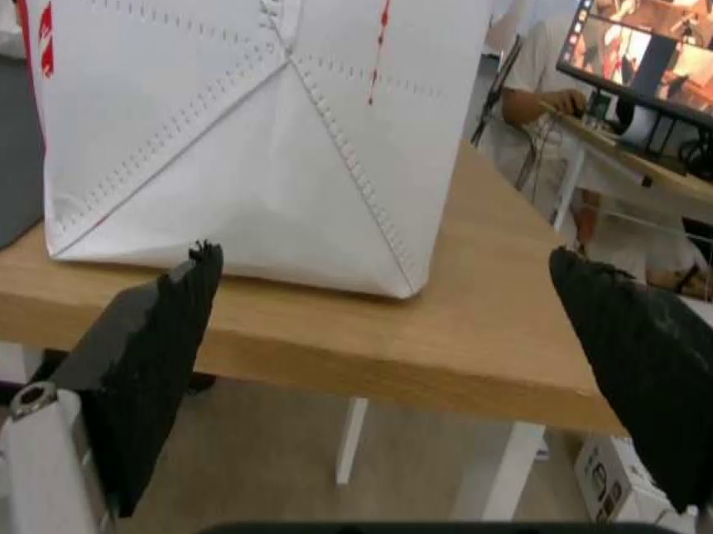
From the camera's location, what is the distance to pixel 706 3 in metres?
0.96

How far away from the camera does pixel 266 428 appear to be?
117.9 cm

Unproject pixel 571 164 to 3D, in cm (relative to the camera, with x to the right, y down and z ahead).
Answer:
(68.6, -24.6, 127.7)

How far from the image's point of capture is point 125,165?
191 mm

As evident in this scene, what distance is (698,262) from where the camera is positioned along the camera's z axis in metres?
1.65

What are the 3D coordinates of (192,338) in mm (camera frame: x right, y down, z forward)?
(-44, 14, 109)

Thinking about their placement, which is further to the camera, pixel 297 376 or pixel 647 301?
pixel 297 376

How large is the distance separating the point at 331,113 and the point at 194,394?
114.1 cm

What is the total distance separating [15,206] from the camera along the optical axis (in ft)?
0.77

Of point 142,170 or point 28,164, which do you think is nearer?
point 142,170

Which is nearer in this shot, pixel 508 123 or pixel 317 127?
pixel 317 127

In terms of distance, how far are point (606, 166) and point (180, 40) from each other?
51.28 inches

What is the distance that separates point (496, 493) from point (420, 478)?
90.7 centimetres

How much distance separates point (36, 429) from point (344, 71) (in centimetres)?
16.1

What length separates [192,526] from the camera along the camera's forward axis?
0.94 meters

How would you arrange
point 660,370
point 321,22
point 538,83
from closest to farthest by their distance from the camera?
point 660,370
point 321,22
point 538,83

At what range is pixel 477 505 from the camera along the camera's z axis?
37.6 cm

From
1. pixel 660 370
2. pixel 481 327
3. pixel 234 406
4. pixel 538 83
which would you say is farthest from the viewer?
pixel 538 83

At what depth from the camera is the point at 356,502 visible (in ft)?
3.60

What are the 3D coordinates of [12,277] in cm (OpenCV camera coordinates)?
(-16.6, 0.4, 19.3)

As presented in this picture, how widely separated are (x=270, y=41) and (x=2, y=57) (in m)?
0.40

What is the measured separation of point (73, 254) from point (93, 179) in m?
0.03

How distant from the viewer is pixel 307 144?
0.20 m
